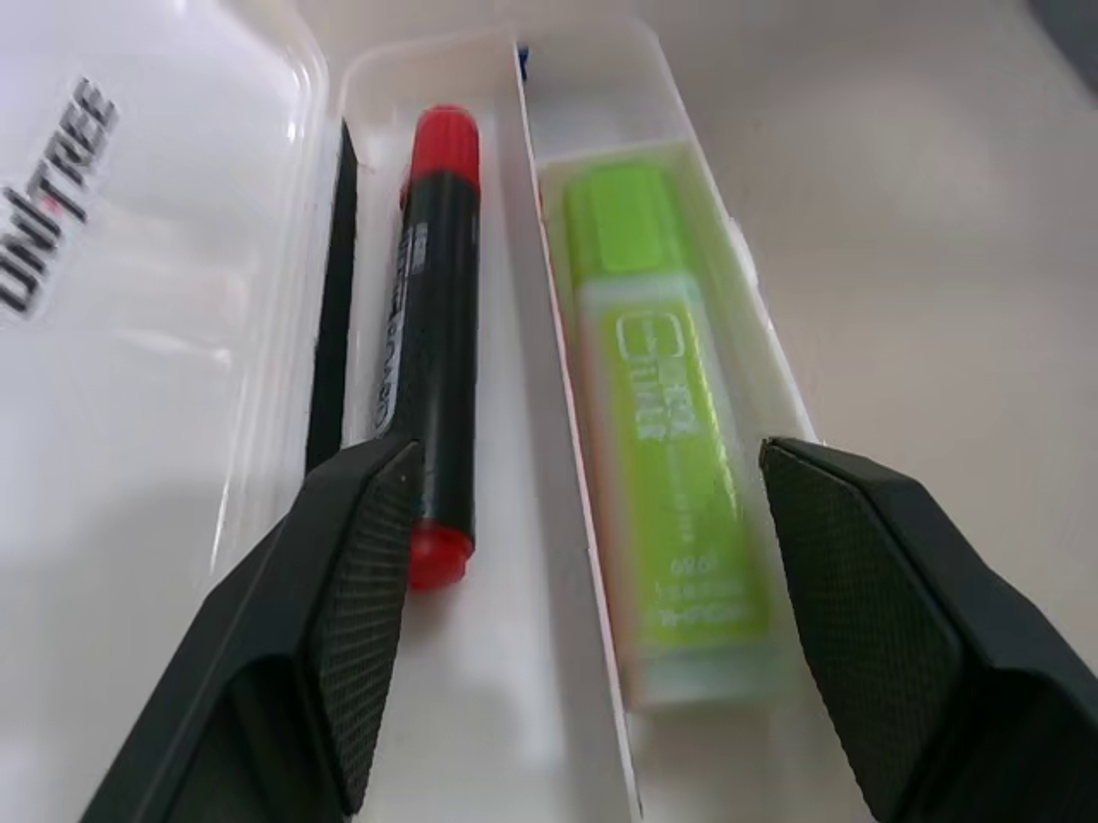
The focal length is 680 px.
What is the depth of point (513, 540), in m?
0.12
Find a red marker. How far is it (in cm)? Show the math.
Pixel: (429, 381)
Edges: (386, 346), (475, 348)
Size in pixels = sqrt((475 - 386)^2 + (348 - 346)^2) = 89 px
True size: about 1.7 cm
Depth = focal length * true size / size in pixels = 680 * 1.7 / 89 = 13.0 cm
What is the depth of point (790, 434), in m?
0.12
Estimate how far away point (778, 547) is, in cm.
10.5
